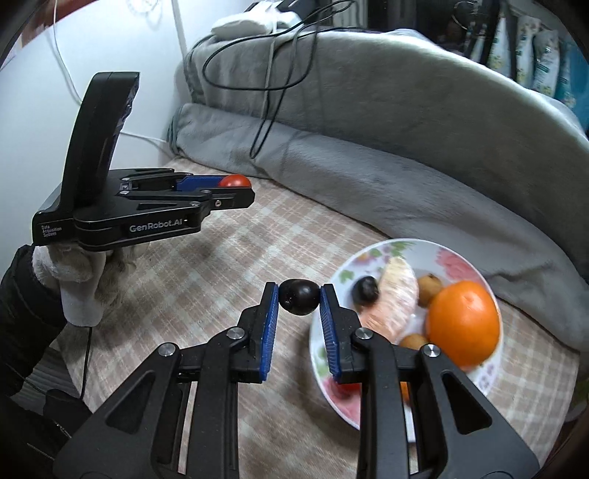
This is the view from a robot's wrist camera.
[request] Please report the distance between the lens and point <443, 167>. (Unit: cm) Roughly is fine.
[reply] That's 20 cm.
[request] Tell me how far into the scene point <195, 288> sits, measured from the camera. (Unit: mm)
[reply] That's 222 mm.
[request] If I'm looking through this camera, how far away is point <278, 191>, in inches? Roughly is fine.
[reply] Somewhere near 12 in.
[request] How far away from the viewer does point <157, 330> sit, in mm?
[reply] Roughly 189 mm from the viewpoint.
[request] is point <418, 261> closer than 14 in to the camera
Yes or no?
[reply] Yes
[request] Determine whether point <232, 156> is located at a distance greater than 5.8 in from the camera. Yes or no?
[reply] Yes
